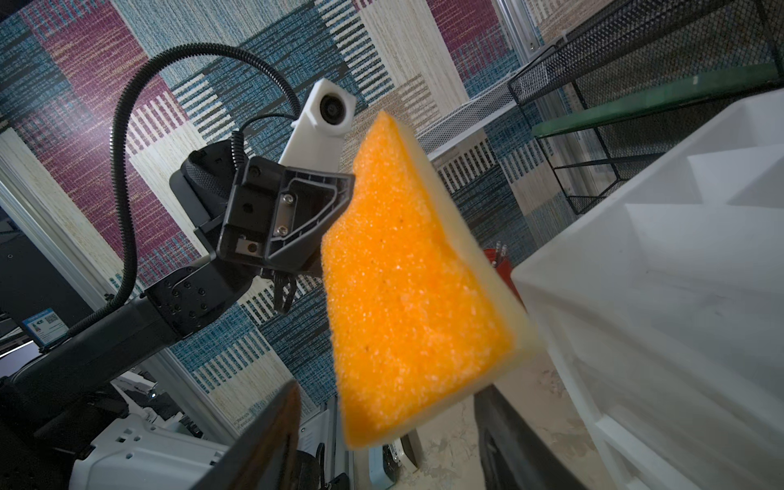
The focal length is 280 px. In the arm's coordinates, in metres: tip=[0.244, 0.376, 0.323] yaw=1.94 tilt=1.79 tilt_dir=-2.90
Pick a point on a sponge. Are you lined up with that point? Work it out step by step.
Sponge: pixel (390, 288)
Spot straight below the gripper: (389, 399)
Offset right in the picture ≈ 0.017 m
Offset up in the picture ≈ 0.006 m
Picture right, in the arm's axes = (cos(yaw), sin(yaw)) = (cos(1.94), sin(1.94)) = (-0.361, 0.933)
Picture up, in the arm's axes = (-sin(yaw), cos(yaw)) = (-0.933, -0.361)
Move = offset right · picture right + offset up · picture up = 0.017 · (-0.361, 0.933) + 0.006 · (-0.933, -0.361) = (-0.012, 0.014) m
New position = tip + move = (0.244, 0.376) + (-0.012, 0.014) = (0.232, 0.390) m
Length of the move = √((-0.012)² + 0.014²) = 0.018 m
Lined up (within 0.02 m)? 0.018 < 0.02, so yes
